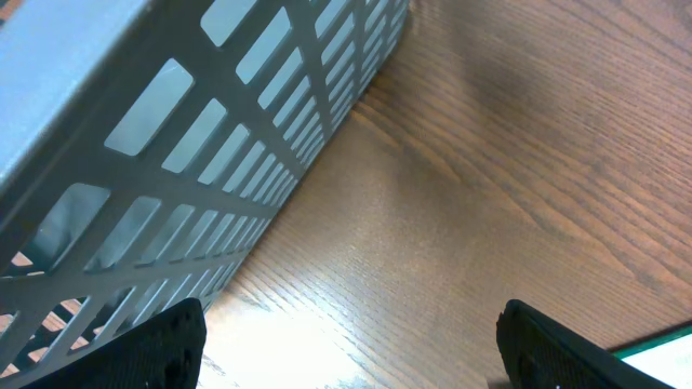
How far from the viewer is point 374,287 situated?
0.30m

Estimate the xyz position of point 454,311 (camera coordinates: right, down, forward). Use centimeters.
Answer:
(8.9, 9.7, 29.3)

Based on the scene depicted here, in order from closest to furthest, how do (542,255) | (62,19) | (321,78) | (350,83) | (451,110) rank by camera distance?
(62,19)
(321,78)
(350,83)
(542,255)
(451,110)

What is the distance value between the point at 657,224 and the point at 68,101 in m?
0.39

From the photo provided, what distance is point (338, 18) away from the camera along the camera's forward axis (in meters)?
0.18

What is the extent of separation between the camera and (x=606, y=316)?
11.16 inches

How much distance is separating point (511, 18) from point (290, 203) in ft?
0.90

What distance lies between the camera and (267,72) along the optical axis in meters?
0.14

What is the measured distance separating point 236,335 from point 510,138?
0.30m

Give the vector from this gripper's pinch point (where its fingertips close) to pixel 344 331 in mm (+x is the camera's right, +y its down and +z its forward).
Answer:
(-3, 82, 202)

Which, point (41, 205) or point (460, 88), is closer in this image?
point (41, 205)

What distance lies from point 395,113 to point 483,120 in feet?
0.26

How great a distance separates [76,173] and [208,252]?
12.6 centimetres

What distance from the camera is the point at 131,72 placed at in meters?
0.09

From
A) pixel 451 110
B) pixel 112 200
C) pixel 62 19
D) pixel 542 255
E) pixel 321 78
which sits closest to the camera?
pixel 62 19

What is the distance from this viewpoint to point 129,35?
0.08 meters

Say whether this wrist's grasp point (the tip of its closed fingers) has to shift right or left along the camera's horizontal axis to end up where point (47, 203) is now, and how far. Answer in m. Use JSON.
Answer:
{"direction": "left", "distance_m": 0.075}

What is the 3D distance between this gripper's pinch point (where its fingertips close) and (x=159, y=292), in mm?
130

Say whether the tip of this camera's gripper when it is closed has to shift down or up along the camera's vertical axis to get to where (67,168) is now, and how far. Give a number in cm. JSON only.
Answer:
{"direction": "up", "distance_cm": 4.1}

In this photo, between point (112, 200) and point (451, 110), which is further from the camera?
point (451, 110)

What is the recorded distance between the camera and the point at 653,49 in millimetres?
317

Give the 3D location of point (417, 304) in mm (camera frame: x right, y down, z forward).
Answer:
(58, 92, 296)

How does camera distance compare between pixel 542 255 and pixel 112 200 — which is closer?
pixel 112 200

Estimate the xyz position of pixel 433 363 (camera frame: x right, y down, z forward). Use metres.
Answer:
(0.069, 0.139, 0.288)

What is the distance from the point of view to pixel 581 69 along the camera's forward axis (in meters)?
0.32

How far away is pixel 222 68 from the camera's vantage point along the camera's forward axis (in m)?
0.12

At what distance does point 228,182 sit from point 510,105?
26.3 centimetres
